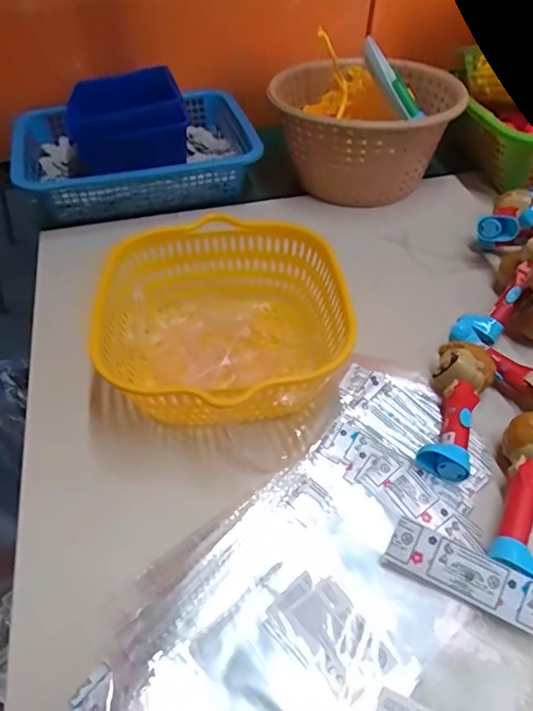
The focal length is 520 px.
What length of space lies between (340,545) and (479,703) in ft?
0.366

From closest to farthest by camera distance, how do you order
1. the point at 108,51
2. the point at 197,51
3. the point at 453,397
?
the point at 453,397
the point at 108,51
the point at 197,51

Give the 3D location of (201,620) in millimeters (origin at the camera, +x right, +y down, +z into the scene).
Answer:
(-39, 159, 312)

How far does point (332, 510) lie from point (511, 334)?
0.255 meters

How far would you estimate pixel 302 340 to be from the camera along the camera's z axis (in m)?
0.475

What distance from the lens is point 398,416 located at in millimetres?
415

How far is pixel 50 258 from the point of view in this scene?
22.70 inches

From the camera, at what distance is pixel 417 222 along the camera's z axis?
628 millimetres

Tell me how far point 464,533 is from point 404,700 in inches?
4.32

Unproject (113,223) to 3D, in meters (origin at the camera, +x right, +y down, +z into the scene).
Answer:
(-0.184, -0.159, 0.623)

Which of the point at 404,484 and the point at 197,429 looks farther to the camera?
the point at 197,429

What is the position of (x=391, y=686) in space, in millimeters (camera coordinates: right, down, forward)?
(70, 186, 292)

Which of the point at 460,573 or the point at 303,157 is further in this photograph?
the point at 303,157

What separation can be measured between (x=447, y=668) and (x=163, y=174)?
53.5 centimetres

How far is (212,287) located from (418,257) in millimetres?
235

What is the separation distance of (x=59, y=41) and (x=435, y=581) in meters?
0.818

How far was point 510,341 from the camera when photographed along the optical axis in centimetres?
48.4

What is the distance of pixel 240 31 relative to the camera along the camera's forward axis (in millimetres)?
1052

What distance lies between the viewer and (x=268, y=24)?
1088mm

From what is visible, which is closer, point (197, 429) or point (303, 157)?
point (197, 429)

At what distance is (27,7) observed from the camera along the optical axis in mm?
600

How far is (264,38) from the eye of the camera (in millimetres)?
1097

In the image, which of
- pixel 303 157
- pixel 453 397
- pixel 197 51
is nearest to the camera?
pixel 453 397
